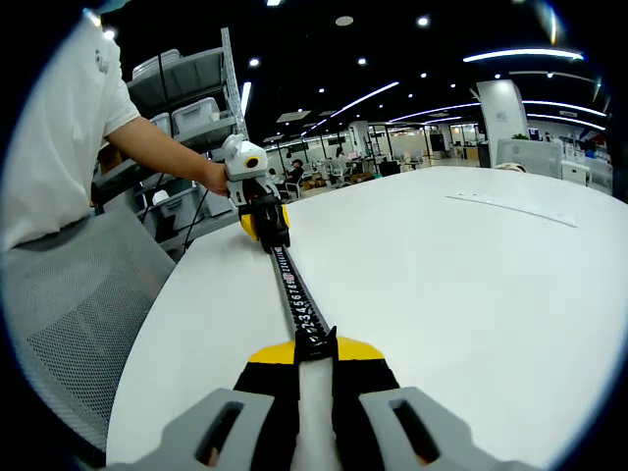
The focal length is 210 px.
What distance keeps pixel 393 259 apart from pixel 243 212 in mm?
258

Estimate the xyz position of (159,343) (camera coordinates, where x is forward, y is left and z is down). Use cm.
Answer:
(14.9, 16.3, 10.4)

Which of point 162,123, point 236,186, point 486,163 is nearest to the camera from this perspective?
point 236,186

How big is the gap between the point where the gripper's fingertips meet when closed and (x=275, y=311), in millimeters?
66

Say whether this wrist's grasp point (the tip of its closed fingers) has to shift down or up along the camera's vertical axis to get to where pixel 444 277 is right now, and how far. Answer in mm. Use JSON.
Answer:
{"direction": "up", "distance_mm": 31}

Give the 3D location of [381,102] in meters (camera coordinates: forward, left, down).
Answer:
(4.858, -1.868, -4.106)

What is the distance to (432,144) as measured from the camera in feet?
16.064

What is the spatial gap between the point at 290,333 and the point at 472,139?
269.19 inches

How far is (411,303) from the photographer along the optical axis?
143 mm

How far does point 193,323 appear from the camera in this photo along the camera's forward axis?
0.179m

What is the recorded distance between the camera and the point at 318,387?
0.323ft

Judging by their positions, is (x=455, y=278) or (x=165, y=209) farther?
(x=165, y=209)

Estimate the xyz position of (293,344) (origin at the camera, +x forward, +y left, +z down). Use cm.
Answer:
(10.1, 1.3, 5.5)

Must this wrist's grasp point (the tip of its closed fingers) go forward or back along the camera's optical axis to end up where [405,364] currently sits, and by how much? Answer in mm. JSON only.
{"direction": "back", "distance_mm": 28}

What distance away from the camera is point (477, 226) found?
0.734 feet

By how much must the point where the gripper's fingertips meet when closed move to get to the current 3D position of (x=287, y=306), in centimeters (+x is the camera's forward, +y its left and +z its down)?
(5.0, 3.0, -0.6)

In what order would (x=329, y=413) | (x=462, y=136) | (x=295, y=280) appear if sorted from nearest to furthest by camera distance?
1. (x=329, y=413)
2. (x=295, y=280)
3. (x=462, y=136)

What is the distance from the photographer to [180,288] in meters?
0.264

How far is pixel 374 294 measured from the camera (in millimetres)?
167

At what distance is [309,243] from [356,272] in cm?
11.8

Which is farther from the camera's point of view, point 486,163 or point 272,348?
point 486,163

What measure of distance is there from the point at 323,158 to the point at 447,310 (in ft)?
19.668

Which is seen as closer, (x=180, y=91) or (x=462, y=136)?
(x=180, y=91)

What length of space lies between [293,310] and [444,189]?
0.478 m

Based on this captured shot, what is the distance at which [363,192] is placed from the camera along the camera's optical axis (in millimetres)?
585

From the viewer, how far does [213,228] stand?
1.051m

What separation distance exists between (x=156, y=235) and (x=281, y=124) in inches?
212.71
